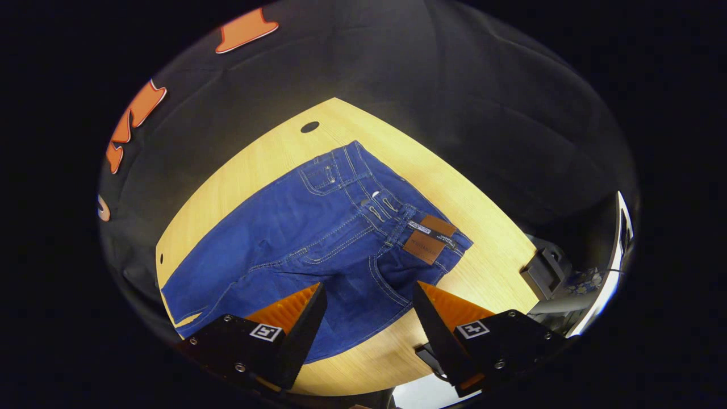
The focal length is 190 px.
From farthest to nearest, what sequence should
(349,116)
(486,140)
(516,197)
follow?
(516,197)
(486,140)
(349,116)

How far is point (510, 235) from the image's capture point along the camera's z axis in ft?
0.677

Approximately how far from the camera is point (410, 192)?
0.863ft

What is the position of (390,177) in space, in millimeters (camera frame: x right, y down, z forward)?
(41, -57, 284)

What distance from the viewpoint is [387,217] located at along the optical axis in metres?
0.235

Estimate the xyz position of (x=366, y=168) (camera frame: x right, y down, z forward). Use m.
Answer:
(0.002, -0.078, 0.301)

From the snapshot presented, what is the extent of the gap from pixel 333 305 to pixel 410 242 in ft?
0.418

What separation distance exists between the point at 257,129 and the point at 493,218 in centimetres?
65.0

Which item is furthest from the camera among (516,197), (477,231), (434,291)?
(516,197)

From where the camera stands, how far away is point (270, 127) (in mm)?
474

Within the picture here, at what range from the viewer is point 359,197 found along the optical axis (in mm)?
266

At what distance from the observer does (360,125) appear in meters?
0.391

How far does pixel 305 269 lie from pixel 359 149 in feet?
0.842

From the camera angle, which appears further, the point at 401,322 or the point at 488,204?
the point at 488,204

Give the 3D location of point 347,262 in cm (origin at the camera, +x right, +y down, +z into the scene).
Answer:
(-2.2, 7.6, 21.7)

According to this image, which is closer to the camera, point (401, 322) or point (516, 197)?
point (401, 322)

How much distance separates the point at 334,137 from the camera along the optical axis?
1.251 ft

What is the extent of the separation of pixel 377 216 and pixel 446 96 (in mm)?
597

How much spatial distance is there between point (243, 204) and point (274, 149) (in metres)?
0.187

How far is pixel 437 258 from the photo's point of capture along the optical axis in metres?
0.185

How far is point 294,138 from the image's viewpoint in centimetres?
41.4

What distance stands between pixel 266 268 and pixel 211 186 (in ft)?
1.405
